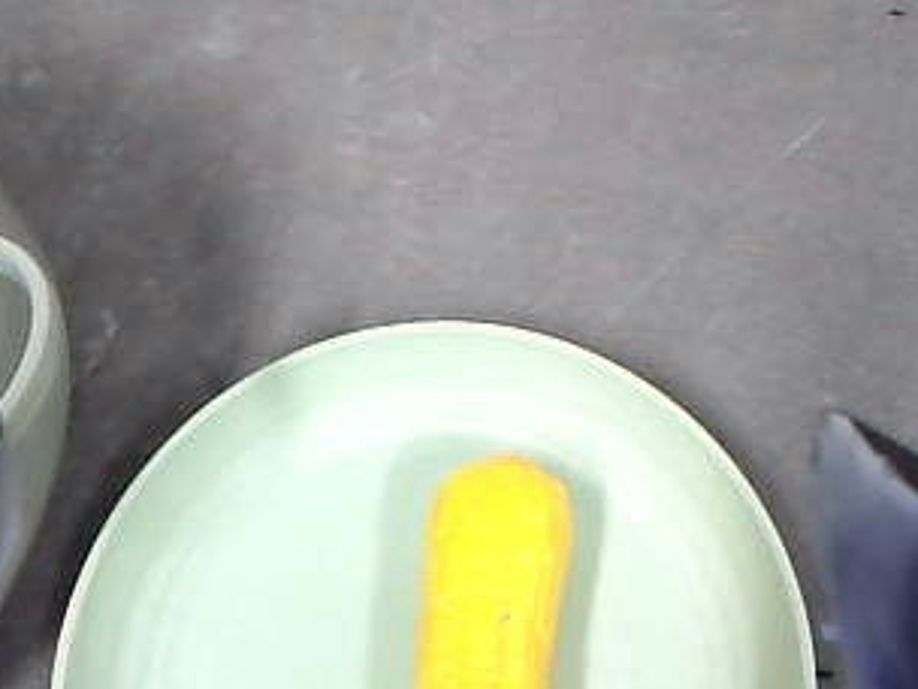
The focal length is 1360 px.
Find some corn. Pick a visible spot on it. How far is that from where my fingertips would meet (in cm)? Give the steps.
Where the fingertips would meet: pixel (412, 443), depth ≈ 13.4 cm
Corn: pixel (499, 518), depth ≈ 36.4 cm
Forward = object depth - fingertip depth = 36.4 - 13.4 = 23.0 cm
Right of the fingertips ≈ 2.3 cm
Down from the fingertips ≈ 6.5 cm
Straight-line distance = √(forward² + right² + down²) = √(23.0² + 2.3² + 6.5²) = 24.0 cm
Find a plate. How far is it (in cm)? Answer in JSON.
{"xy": [240, 636], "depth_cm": 38.9}
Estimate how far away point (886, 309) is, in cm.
43.2
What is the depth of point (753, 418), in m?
0.416
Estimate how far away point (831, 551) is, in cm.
12.7
